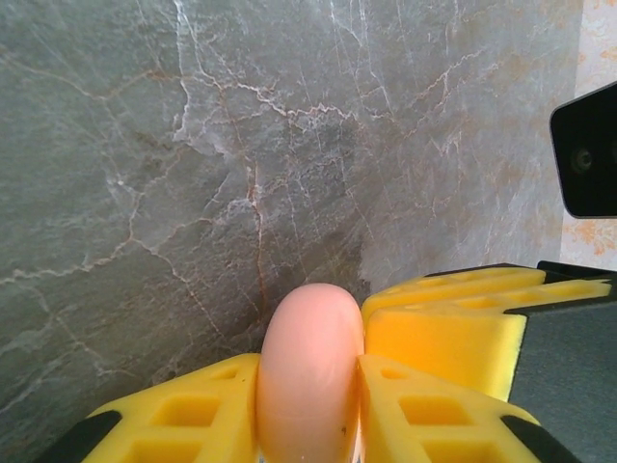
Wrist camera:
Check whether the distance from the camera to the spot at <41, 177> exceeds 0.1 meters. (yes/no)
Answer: No
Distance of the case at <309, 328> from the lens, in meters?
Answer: About 0.082 meters
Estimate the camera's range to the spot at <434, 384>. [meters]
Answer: About 0.073 meters
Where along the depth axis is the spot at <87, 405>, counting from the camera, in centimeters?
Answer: About 7.3 centimeters
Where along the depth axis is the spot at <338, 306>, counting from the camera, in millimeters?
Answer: About 89 millimeters
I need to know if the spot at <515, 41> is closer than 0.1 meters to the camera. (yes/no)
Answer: No
